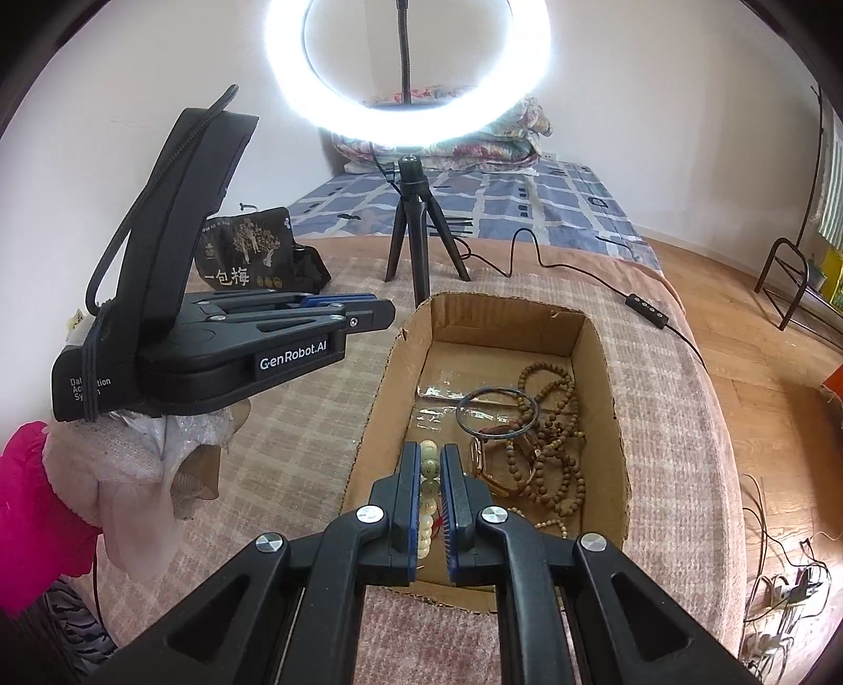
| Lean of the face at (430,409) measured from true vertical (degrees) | 86 deg |
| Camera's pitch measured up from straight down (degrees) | 47 deg |
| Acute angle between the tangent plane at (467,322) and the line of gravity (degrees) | 9 deg |
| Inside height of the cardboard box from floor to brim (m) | 0.054 m |
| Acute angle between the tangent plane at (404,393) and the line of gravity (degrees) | 11 deg |
